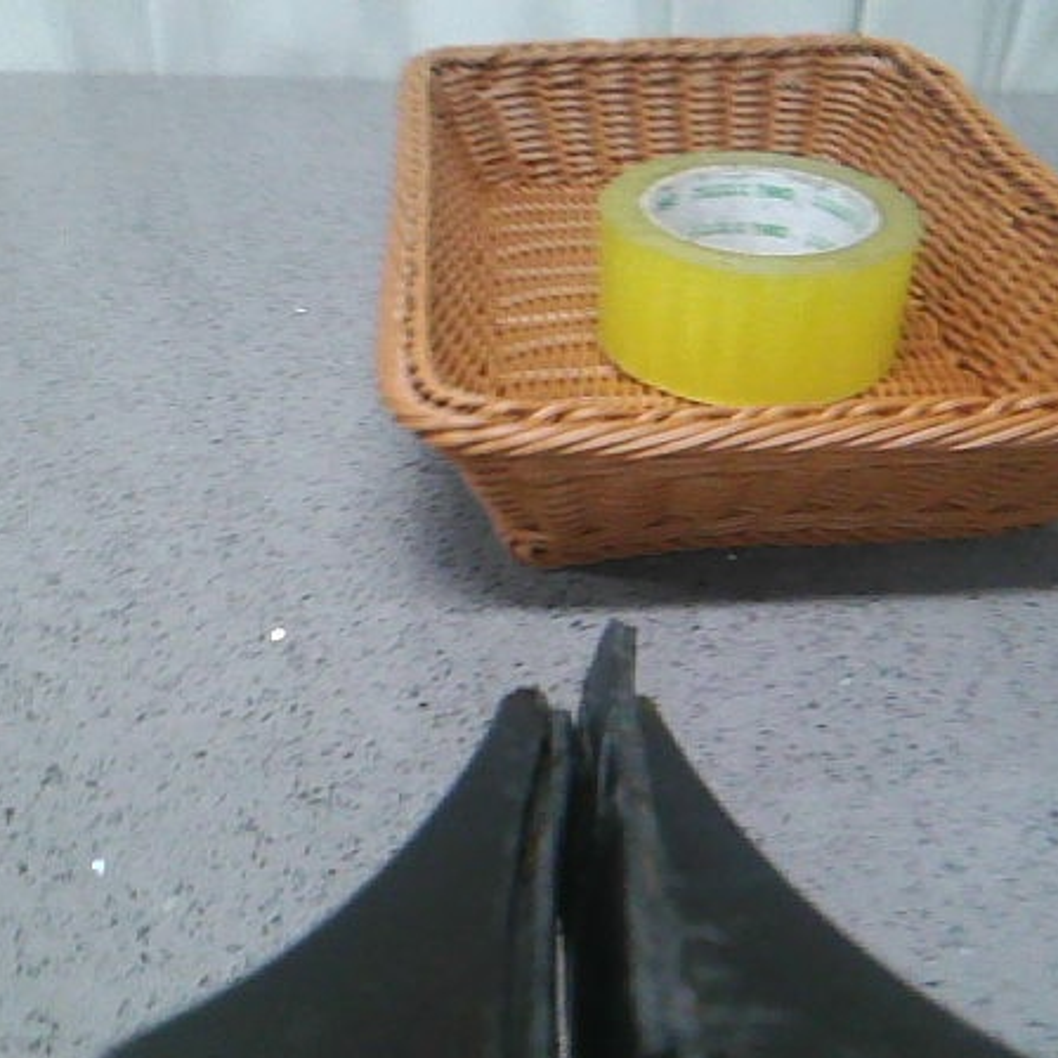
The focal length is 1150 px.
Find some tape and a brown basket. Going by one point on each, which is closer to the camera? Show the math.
Tape: pixel (756, 282), depth ≈ 36.1 cm
Brown basket: pixel (823, 461), depth ≈ 29.7 cm
Compare the depths: 29.7 < 36.1
Answer: brown basket
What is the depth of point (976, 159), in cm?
46.3
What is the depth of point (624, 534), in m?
0.329
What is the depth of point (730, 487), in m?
0.308
